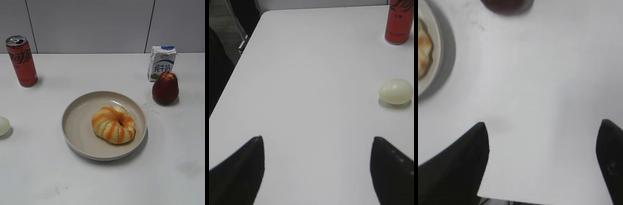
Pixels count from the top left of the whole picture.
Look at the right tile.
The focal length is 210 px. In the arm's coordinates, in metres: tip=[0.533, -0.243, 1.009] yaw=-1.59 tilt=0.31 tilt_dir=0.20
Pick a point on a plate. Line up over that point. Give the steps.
Plate: at (435, 56)
Spot straight below the gripper: (550, 93)
Gap right in the image ≈ -0.173 m
Gap up in the image ≈ 0.058 m
Image right, in the arm's axes = (cos(yaw), sin(yaw)) = (cos(-1.59), sin(-1.59)) = (-0.019, -1.000)
Image up, in the arm's axes = (-sin(yaw), cos(yaw)) = (1.000, -0.019)
Move = gap right * image right + gap up * image up = -0.173 * (-0.019, -1.000) + 0.058 * (1.000, -0.019) = (0.061, 0.172) m
Goal = tip + move = (0.533, -0.243) + (0.061, 0.172) = (0.594, -0.071) m
Distance to move = sqrt(0.061^2 + 0.172^2) = 0.182 m
Lined up to begin with (within 0.02 m)? 0.182 >= 0.02, so no
